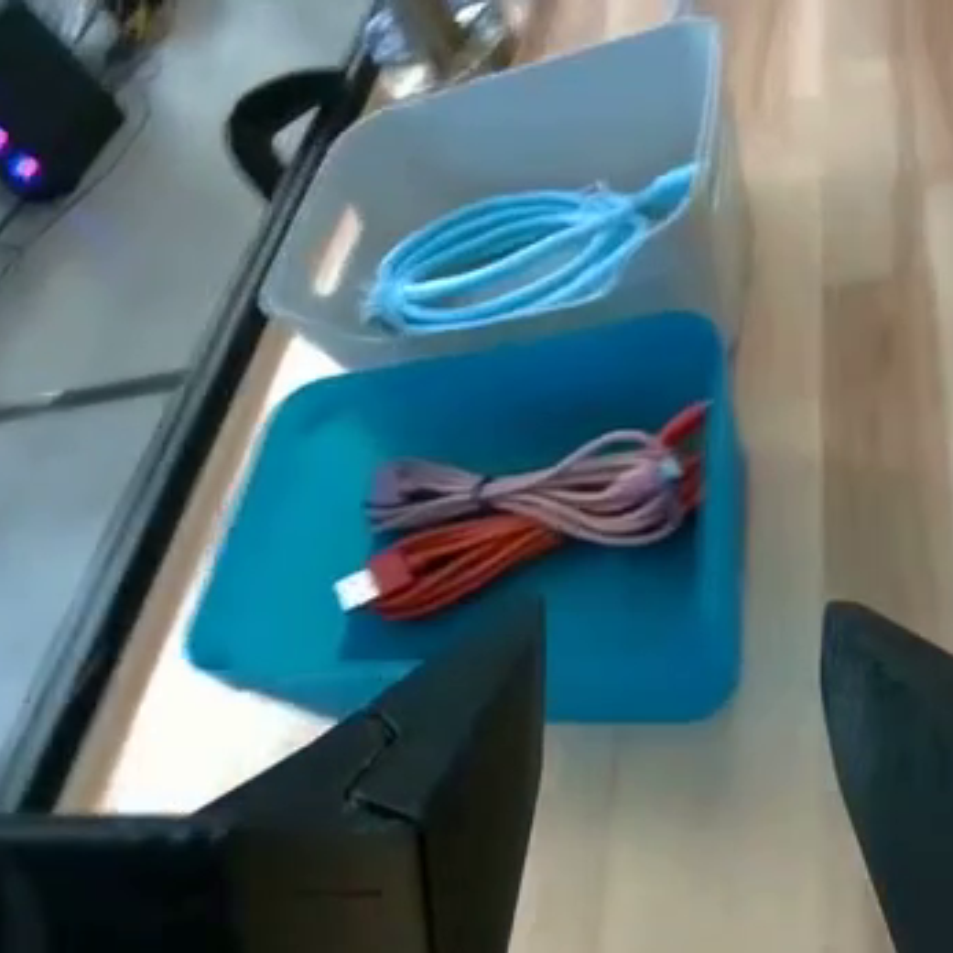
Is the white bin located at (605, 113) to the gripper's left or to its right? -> Left.
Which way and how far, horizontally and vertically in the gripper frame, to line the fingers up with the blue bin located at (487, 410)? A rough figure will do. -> Left: 60 millimeters and down: 33 millimeters.
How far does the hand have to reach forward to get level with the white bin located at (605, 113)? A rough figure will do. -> 370 millimeters.
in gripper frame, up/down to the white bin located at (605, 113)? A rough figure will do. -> Up: 86 millimeters.
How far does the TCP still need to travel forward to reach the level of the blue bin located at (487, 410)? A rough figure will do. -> 256 millimeters.
